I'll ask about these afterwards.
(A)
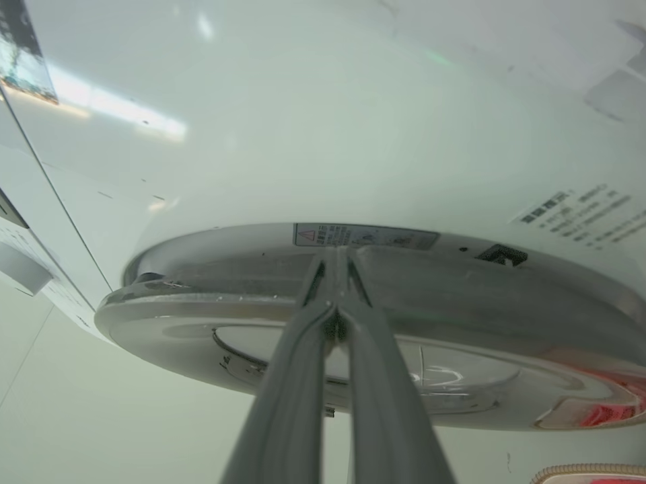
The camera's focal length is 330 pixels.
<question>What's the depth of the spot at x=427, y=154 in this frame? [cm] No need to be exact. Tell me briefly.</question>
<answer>12cm from the camera.</answer>
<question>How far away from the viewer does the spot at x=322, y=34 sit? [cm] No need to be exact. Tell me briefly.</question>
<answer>9cm, roughly.</answer>
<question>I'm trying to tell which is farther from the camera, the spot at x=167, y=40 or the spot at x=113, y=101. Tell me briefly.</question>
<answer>Farther: the spot at x=113, y=101</answer>
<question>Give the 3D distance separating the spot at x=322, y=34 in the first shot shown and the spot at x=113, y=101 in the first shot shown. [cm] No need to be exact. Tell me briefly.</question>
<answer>roughly 8cm</answer>
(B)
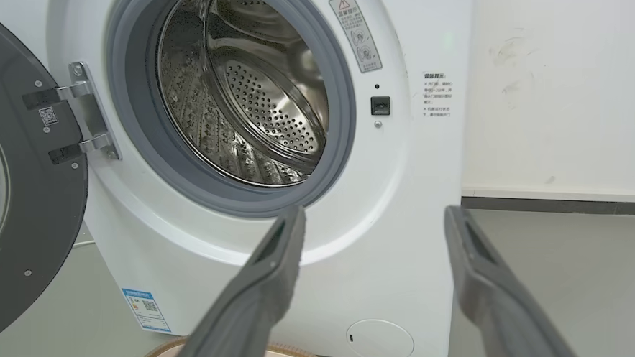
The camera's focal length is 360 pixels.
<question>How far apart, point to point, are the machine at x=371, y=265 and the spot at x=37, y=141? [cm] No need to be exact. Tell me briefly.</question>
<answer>It's about 46cm.</answer>
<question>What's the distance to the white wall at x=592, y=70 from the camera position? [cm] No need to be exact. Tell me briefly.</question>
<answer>The depth is 80cm.</answer>
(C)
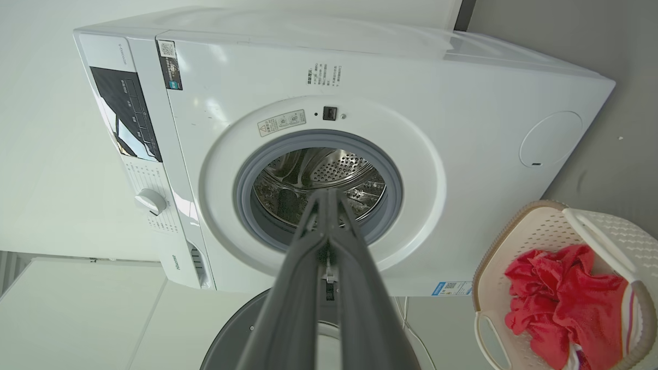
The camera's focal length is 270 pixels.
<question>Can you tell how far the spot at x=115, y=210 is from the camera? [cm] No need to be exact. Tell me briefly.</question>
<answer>Around 118cm.</answer>
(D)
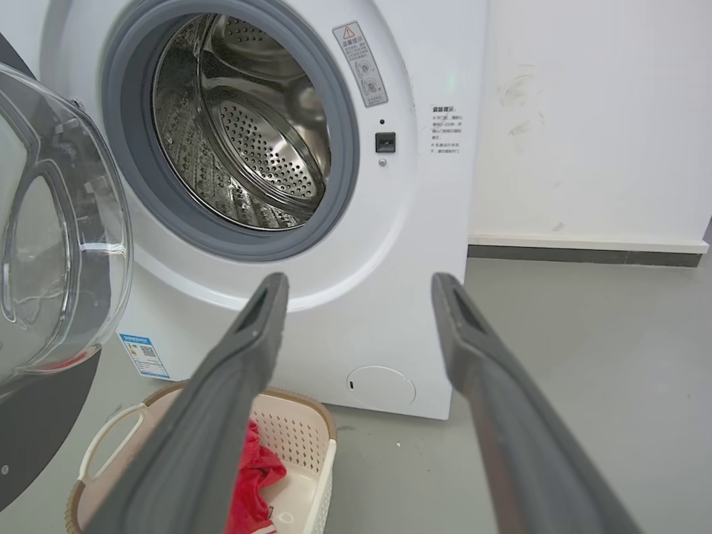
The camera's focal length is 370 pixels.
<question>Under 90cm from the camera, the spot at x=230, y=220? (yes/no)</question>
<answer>yes</answer>
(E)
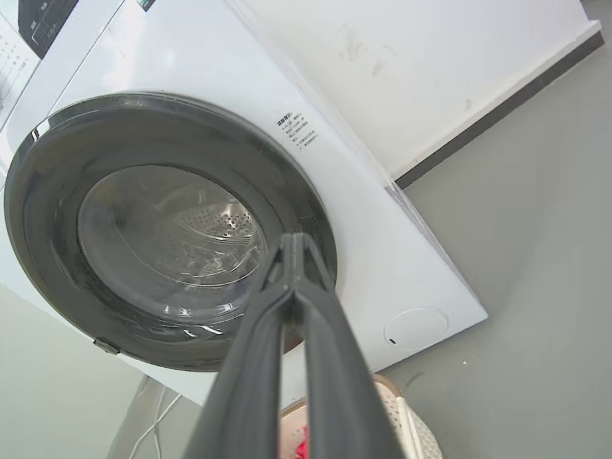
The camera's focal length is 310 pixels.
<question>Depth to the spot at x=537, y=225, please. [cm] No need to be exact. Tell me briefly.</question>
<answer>That's 67cm.</answer>
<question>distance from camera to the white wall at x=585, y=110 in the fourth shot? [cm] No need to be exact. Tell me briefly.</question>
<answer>I'd estimate 85cm.</answer>
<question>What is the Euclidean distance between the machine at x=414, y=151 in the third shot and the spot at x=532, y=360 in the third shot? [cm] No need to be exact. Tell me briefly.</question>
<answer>roughly 44cm</answer>
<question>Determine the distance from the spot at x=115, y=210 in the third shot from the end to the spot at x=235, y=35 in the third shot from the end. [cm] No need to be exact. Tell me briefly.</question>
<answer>~121cm</answer>
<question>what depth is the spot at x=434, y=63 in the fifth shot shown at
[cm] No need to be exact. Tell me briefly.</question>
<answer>It's roughly 89cm from the lens.</answer>
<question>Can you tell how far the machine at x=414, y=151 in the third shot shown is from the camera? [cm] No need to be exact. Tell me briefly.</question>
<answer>It's about 49cm away.</answer>
